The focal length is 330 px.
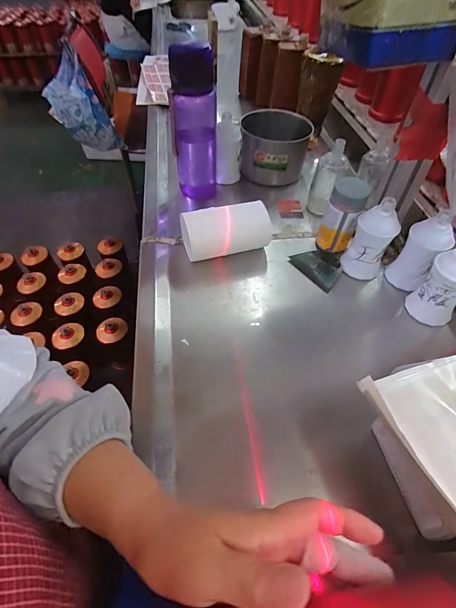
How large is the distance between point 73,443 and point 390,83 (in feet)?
3.03

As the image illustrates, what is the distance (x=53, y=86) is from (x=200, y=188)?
868mm

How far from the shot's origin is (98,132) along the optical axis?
3.906 ft

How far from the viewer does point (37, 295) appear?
1025 millimetres

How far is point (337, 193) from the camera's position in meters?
0.46

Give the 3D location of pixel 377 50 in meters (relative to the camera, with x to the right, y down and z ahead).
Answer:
(0.134, -0.228, 0.296)

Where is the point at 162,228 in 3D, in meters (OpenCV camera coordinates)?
(-0.140, -0.159, 0.697)

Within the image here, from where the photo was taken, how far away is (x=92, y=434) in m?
0.26

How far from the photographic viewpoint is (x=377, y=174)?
54.0 centimetres

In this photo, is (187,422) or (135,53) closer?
(187,422)

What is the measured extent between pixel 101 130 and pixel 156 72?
1.206 feet

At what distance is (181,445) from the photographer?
34.3 cm

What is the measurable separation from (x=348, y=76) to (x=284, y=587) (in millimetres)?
1006

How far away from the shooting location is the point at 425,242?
44.3cm

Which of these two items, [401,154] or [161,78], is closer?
[401,154]

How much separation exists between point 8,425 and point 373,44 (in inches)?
17.64

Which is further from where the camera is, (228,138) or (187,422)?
(228,138)

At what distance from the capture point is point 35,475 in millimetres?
242

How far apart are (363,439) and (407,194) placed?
357 millimetres

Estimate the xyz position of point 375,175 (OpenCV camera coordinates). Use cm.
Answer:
(24.4, -21.2, 54.3)

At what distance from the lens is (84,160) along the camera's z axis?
211.0cm

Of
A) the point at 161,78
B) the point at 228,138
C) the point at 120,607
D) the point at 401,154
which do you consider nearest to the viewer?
the point at 120,607

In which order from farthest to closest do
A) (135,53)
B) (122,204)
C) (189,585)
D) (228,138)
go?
(135,53), (122,204), (228,138), (189,585)
